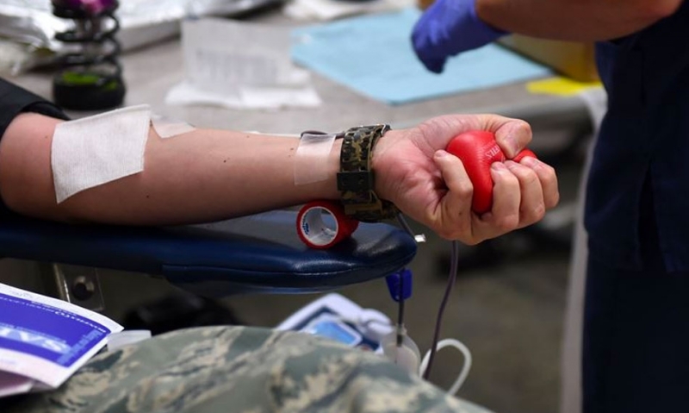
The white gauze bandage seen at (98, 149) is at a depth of 108.4 centimeters.
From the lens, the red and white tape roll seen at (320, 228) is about 105.0 centimeters away.
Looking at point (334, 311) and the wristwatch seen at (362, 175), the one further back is point (334, 311).
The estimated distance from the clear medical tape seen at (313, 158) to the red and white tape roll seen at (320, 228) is 5.3 centimeters.
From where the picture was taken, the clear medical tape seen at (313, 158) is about 105.0 centimeters away.
